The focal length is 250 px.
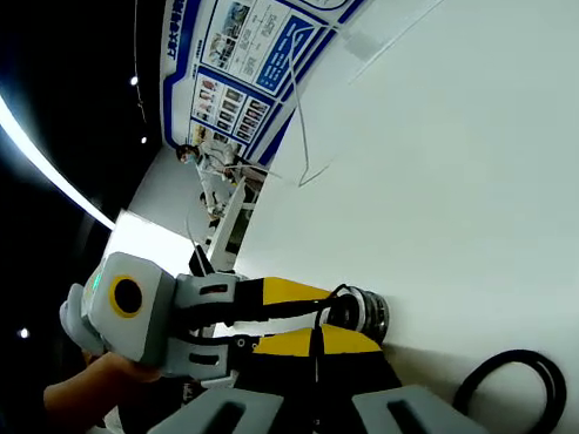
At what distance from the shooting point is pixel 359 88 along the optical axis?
1.120ft

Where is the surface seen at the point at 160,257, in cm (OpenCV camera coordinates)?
(-219.3, 68.4, 375.0)

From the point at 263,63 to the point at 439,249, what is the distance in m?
2.71

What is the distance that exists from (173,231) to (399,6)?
14.012 ft

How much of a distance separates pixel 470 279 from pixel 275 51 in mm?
2606

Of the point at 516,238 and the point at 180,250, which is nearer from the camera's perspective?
the point at 516,238

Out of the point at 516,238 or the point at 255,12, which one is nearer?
the point at 516,238

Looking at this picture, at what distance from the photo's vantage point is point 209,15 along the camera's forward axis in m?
1.76

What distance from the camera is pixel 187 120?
3.39 metres

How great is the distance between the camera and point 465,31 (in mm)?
136

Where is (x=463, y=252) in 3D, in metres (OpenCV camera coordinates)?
(0.083, 0.018, 0.098)

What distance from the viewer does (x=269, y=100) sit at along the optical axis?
107.42 inches

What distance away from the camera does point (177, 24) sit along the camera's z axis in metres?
1.86

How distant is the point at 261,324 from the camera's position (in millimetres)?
315

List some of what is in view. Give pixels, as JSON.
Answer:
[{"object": "thin black rubber ring", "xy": [338, 296]}]

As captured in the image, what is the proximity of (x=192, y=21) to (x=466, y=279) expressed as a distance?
292.1 centimetres

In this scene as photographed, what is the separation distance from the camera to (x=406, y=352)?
0.10 metres

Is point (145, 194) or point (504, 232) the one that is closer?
point (504, 232)
